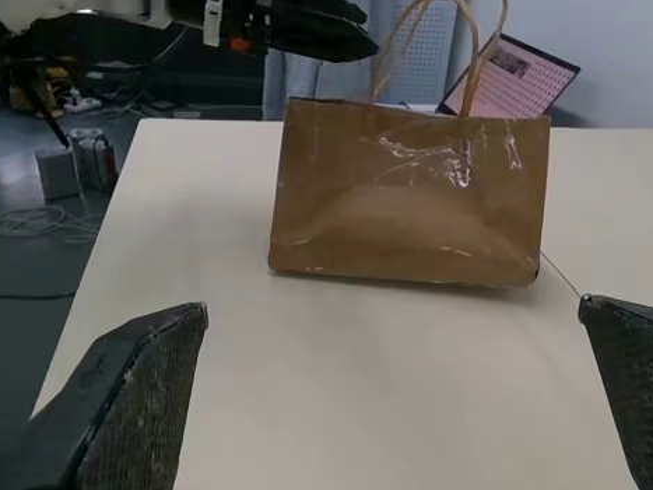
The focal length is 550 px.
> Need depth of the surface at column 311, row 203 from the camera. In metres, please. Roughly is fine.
Maybe 0.41m.
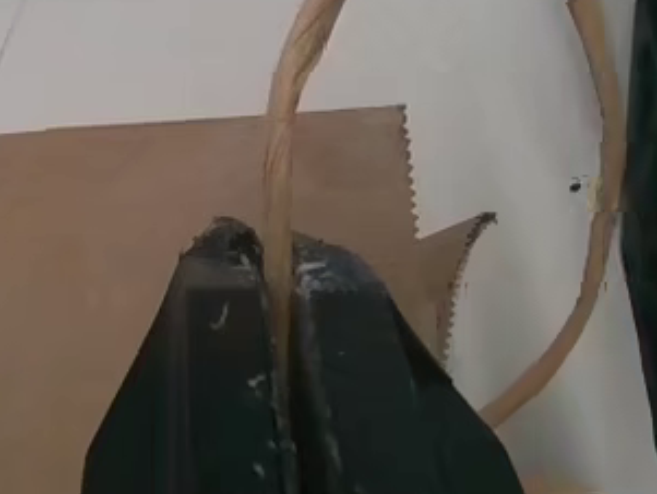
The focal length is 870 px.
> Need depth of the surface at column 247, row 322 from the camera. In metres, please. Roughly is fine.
Maybe 0.07m.
